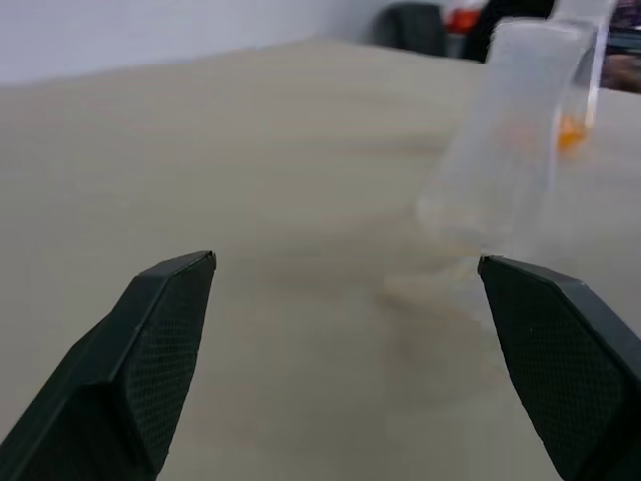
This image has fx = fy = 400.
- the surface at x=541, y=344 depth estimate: 3.0 inches
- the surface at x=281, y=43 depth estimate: 35.1 inches
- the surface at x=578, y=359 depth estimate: 2.6 inches
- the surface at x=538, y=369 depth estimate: 3.0 inches
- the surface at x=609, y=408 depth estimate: 2.4 inches
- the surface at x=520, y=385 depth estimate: 3.3 inches
